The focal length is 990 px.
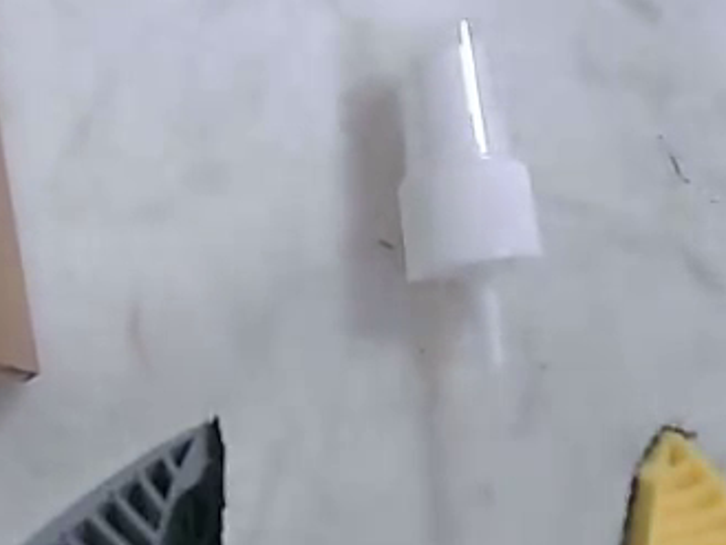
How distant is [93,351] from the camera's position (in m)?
0.172

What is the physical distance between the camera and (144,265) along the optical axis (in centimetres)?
17.7

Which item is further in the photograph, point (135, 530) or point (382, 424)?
point (382, 424)

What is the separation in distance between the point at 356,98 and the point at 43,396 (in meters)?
0.080

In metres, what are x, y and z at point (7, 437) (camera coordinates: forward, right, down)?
(0.167, -0.061, 0.028)

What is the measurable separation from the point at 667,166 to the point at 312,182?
2.77 inches

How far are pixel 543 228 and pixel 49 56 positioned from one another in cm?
9.8

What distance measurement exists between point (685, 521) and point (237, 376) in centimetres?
8.8

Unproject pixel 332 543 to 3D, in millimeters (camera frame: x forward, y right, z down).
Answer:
(177, -6, 49)

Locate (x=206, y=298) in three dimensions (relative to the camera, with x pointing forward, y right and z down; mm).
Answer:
(178, -28, 5)

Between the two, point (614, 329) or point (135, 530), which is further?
point (614, 329)

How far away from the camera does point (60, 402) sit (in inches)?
6.68

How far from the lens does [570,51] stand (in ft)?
0.657

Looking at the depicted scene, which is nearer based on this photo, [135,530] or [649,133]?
[135,530]

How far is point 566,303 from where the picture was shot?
0.632 feet

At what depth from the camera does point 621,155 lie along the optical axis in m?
0.199

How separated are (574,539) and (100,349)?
9.4cm

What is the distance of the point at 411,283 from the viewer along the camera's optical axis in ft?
0.613

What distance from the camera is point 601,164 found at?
0.648ft

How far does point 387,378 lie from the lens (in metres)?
0.184

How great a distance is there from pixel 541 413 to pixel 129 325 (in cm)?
7.8
